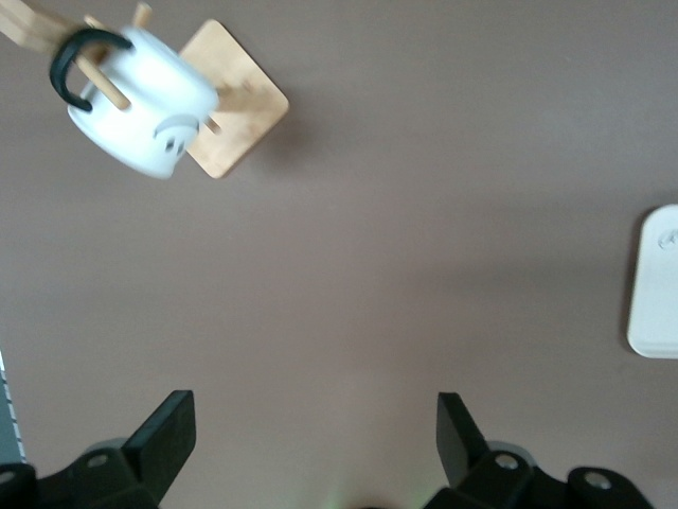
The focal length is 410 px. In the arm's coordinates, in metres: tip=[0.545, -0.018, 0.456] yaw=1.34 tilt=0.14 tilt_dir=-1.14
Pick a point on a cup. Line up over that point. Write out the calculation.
Cup: pixel (149, 135)
Where the gripper would land: (369, 247)
Offset right in the image ≈ -0.162 m
Offset up in the image ≈ 0.134 m
Image right, in the arm's axes = (cos(yaw), sin(yaw)) = (cos(1.34), sin(1.34)) = (0.229, 0.973)
Image up, in the arm's axes = (-sin(yaw), cos(yaw)) = (-0.973, 0.229)
Move = offset right × image right + offset up × image up = -0.162 × (0.229, 0.973) + 0.134 × (-0.973, 0.229) = (-0.167, -0.127) m
New position = tip + move = (0.545, -0.018) + (-0.167, -0.127) = (0.378, -0.145) m
Length of the move = √((-0.167)² + (-0.127)²) = 0.210 m
Lined up already (within 0.02 m)? 0.210 ≥ 0.02, so no
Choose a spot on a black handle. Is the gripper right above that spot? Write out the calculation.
Black handle: pixel (86, 36)
Where the gripper would land: (369, 247)
Offset right in the image ≈ -0.184 m
Offset up in the image ≈ 0.197 m
Image right, in the arm's axes = (cos(yaw), sin(yaw)) = (cos(1.34), sin(1.34)) = (0.229, 0.973)
Image up, in the arm's axes = (-sin(yaw), cos(yaw)) = (-0.973, 0.229)
Move = offset right × image right + offset up × image up = -0.184 × (0.229, 0.973) + 0.197 × (-0.973, 0.229) = (-0.234, -0.134) m
New position = tip + move = (0.545, -0.018) + (-0.234, -0.134) = (0.311, -0.152) m
Length of the move = √((-0.234)² + (-0.134)²) = 0.270 m
Lined up (within 0.02 m)? 0.270 ≥ 0.02, so no
